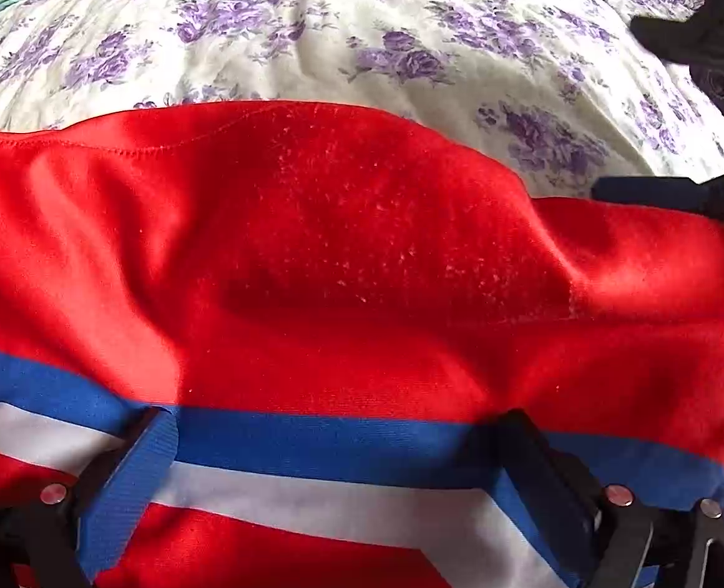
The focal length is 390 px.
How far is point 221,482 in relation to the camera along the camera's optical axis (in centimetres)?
8.7

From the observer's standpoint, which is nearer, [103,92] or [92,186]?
[92,186]

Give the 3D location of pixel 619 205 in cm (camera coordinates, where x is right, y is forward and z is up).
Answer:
(9.5, 11.5, 3.3)

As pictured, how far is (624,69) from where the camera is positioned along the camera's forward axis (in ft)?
0.582

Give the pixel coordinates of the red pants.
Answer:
(314, 272)

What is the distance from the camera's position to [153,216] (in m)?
0.098

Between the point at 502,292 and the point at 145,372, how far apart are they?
10.0cm

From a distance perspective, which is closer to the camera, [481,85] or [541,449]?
[541,449]

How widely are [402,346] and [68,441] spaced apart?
0.096 metres

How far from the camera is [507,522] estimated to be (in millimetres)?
84

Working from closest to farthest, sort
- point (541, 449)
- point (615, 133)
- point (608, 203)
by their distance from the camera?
point (541, 449) < point (608, 203) < point (615, 133)

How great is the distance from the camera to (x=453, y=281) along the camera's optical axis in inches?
3.82

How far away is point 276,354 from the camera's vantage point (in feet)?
0.323

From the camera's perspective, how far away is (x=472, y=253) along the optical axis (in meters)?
0.096

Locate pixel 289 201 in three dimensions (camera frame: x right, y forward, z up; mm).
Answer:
(-19, 97, 24)

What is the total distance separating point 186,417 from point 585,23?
0.337 meters

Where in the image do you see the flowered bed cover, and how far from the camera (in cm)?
[340,41], 15.7 cm

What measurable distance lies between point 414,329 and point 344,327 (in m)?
0.019

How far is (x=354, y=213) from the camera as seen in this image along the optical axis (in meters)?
0.096
